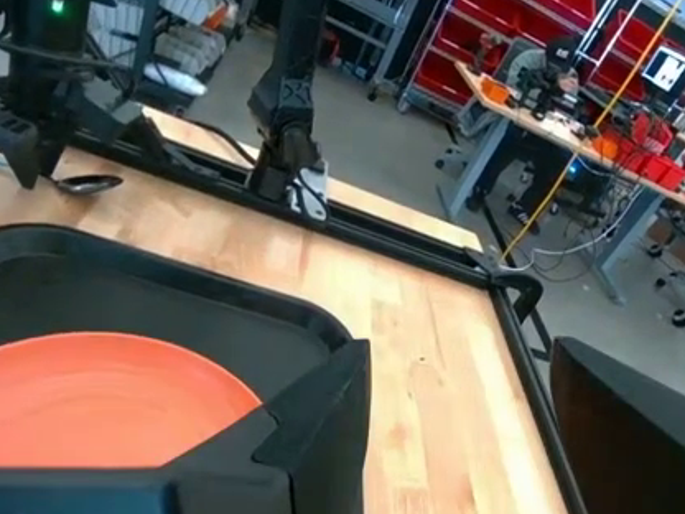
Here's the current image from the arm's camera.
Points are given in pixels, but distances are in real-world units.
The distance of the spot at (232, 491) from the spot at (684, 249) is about 4.8 m.
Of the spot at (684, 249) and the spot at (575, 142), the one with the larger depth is the spot at (684, 249).
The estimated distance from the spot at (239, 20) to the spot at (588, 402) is 4.0 m.
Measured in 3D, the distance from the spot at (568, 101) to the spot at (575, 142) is 0.3 m.
